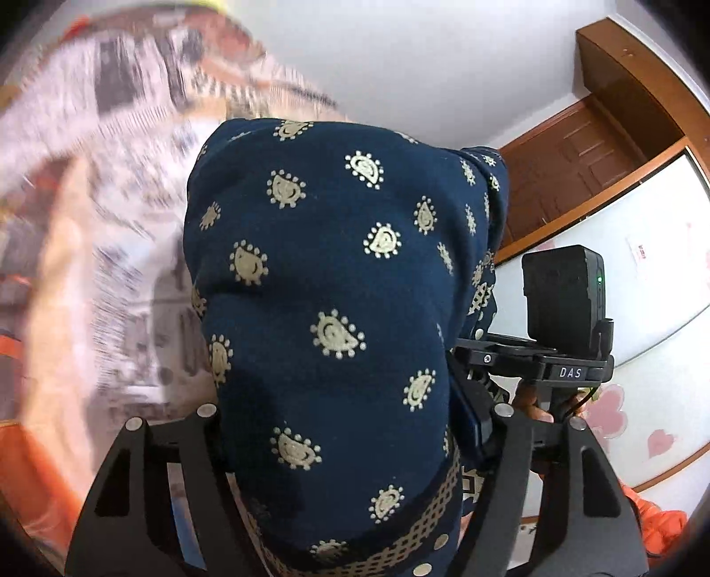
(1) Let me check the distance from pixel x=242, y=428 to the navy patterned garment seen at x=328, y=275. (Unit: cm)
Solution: Roughly 4.9 cm in a straight line.
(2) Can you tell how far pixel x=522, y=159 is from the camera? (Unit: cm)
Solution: 165.8 cm.
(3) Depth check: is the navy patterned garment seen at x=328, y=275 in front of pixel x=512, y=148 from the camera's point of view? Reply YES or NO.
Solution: YES
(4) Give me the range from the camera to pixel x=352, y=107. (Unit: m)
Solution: The depth is 1.336 m.
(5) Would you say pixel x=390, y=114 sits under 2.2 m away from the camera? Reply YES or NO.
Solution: YES
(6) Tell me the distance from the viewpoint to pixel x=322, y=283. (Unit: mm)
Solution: 70 mm or so.
